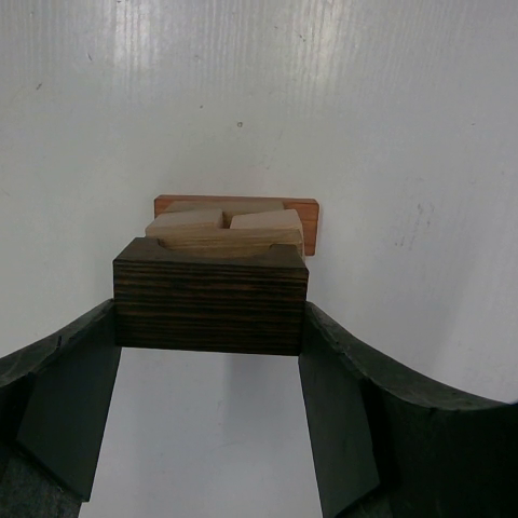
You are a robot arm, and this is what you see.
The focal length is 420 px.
From where the picture was taken, the dark brown block @ (210, 308) is about 13.3 centimeters away.
